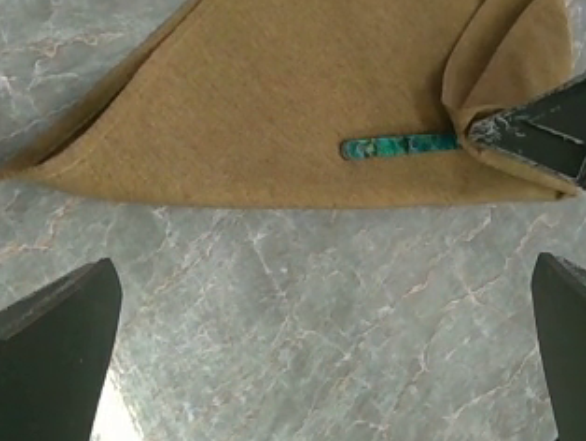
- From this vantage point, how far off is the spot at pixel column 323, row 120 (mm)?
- 466 mm
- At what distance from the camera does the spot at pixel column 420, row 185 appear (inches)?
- 19.9 in
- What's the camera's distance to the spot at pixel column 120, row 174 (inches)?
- 14.0 in
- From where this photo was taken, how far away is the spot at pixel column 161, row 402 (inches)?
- 15.3 in
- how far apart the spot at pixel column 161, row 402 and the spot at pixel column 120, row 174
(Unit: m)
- 0.122 m
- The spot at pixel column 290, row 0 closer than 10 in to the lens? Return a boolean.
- False
